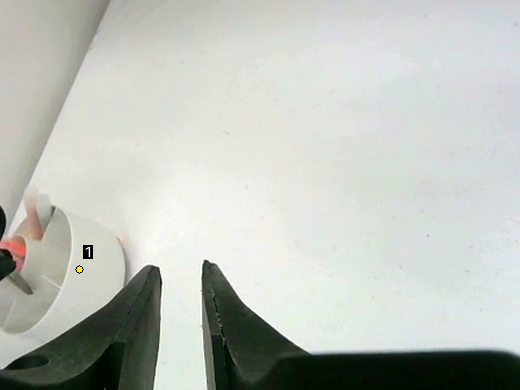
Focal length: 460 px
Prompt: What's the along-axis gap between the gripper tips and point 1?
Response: About 176mm.

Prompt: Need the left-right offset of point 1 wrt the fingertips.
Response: Looks like 114mm left.

